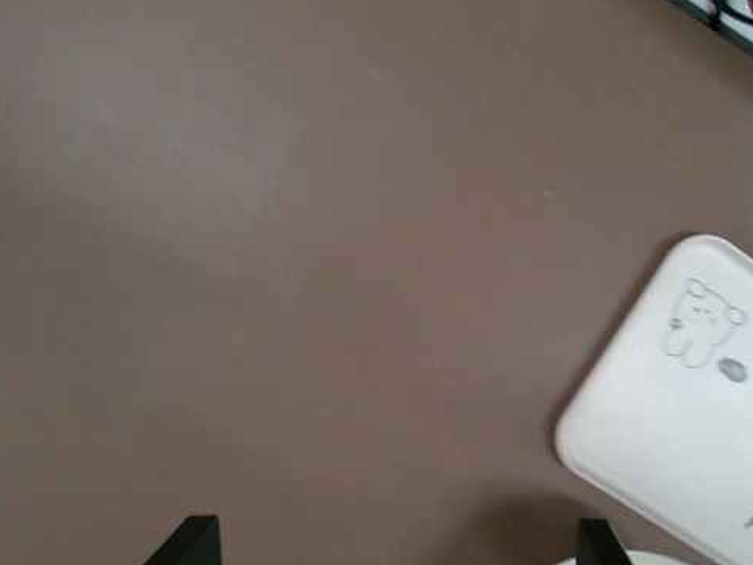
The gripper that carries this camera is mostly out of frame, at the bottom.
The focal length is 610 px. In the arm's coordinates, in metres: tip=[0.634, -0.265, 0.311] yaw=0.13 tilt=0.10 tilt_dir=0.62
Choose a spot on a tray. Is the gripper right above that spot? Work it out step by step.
Tray: pixel (735, 412)
Spot straight below the gripper: (388, 388)
Offset right in the image ~ 0.284 m
Offset up in the image ~ -0.028 m
Image right, in the arm's axes = (cos(yaw), sin(yaw)) = (cos(0.13), sin(0.13)) = (0.992, 0.130)
Image up, in the arm's axes = (-sin(yaw), cos(yaw)) = (-0.130, 0.992)
Move = offset right * image right + offset up * image up = 0.284 * (0.992, 0.130) + (-0.028) * (-0.130, 0.992) = (0.285, 0.009) m
Target = tip + move = (0.634, -0.265) + (0.285, 0.009) = (0.919, -0.256) m
Distance to move = sqrt(0.285**2 + 0.009**2) = 0.285 m
Lined up (within 0.02 m)? 0.285 >= 0.02, so no
